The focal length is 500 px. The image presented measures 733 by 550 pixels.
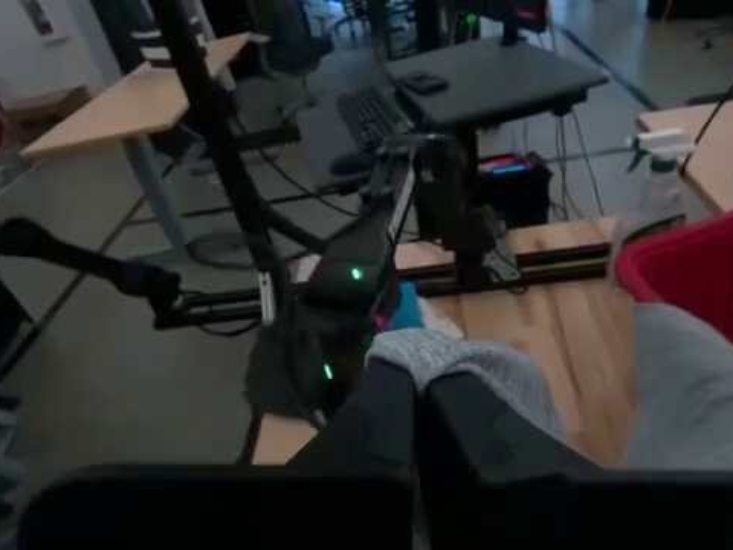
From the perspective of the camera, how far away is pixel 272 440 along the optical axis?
2.481ft

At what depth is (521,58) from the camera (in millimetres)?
1485

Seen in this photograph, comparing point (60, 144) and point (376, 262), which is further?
point (60, 144)

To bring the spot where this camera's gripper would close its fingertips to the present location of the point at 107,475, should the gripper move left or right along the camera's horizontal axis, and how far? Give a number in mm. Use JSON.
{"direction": "left", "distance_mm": 28}

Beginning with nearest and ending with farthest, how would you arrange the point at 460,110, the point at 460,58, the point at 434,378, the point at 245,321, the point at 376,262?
the point at 434,378
the point at 376,262
the point at 245,321
the point at 460,110
the point at 460,58

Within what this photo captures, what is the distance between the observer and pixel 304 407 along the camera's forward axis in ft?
1.13

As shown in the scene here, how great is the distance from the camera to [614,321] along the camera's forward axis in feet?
2.65

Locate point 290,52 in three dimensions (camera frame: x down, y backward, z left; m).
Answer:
(-1.745, -3.901, 0.595)

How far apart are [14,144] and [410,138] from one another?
5.44 meters

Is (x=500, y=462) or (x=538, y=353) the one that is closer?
(x=500, y=462)

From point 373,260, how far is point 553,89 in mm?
1037

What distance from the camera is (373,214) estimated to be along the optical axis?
0.48 metres

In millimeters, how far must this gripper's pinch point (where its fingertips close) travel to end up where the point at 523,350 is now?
738

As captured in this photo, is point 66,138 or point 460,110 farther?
point 66,138

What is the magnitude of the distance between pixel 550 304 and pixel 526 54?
984 millimetres

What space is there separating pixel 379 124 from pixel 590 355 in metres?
0.91

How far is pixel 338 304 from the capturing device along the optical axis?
0.42 metres

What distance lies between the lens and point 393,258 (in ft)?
1.45

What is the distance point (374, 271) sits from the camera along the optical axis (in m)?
0.42

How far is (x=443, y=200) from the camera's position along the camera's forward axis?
0.70 meters

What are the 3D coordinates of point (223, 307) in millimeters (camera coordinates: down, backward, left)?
(69, -1044, 301)

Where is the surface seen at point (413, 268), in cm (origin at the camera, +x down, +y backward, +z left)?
(-1.4, -100.5, -9.3)

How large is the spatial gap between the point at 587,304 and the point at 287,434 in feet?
1.77

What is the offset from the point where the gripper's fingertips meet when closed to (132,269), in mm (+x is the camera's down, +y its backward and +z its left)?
(-29, -821, 451)

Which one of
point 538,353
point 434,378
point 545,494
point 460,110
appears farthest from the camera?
point 460,110

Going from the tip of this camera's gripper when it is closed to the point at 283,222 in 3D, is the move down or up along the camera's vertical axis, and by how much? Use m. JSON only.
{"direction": "up", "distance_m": 0.110}

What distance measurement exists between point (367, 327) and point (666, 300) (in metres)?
0.47
